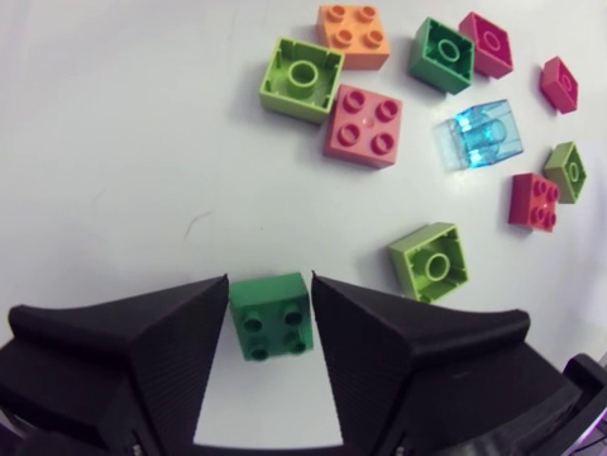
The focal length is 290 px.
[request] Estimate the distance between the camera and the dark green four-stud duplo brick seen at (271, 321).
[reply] 11.0 cm.
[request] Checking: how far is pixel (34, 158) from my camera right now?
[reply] 12.4 cm.
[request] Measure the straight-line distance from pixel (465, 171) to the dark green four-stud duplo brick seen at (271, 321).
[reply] 13.2 cm.
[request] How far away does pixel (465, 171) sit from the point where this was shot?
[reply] 14.5 cm.
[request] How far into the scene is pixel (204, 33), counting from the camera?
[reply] 12.7 cm.
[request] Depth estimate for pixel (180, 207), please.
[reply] 13.5 cm.
